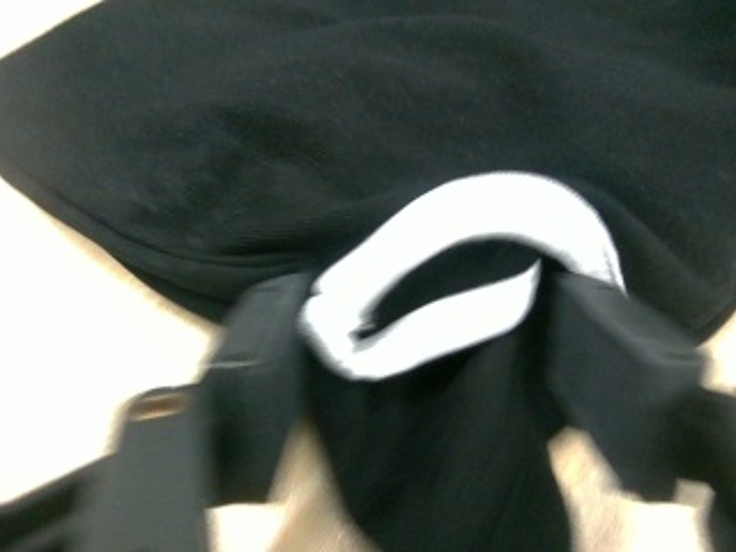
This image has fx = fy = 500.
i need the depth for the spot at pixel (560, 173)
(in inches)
roughly 5.3 in

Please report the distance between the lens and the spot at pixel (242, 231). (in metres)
roughly 0.120 m

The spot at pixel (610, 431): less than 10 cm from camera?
yes

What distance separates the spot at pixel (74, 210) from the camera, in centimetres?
roughly 13.1 cm

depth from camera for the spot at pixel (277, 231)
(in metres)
roughly 0.119 m

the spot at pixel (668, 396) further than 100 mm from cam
no

